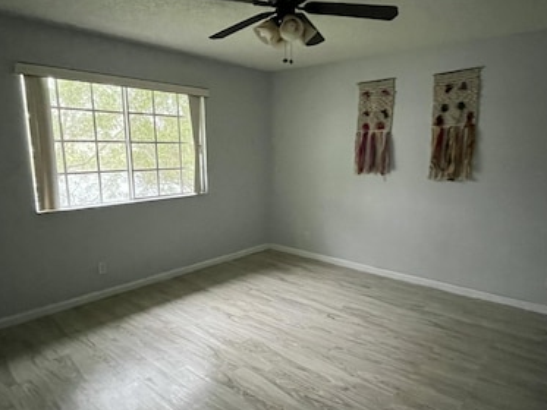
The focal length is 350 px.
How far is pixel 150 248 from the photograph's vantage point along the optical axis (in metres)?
3.90

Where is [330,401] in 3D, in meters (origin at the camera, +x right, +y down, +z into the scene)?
(0.34, 1.17, 2.05)

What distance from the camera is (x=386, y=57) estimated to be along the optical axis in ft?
13.0

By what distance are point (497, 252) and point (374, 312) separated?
1.37 m

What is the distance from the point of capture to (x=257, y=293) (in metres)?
3.67

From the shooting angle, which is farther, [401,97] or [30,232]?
[401,97]

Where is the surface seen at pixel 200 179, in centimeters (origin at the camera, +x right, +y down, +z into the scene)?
(-90, -30, 437)

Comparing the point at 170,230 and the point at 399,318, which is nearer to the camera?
the point at 399,318

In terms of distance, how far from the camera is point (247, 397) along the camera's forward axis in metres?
2.08

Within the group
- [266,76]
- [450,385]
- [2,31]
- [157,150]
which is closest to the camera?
[450,385]

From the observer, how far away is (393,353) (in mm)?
2549

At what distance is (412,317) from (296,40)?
2.47 m

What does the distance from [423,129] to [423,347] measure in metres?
2.25

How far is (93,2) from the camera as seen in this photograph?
101 inches

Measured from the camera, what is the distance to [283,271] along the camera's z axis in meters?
4.35

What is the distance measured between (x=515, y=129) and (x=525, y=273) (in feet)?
4.37

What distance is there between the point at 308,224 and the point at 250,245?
913 mm

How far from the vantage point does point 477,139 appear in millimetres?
3450

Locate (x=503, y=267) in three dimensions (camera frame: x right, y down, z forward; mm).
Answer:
(2223, 609, 3377)

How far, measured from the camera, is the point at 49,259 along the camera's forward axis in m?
3.16

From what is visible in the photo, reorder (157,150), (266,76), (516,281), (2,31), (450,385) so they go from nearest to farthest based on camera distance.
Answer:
(450,385)
(2,31)
(516,281)
(157,150)
(266,76)

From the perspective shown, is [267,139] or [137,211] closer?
[137,211]

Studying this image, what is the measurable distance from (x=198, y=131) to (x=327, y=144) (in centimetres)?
162
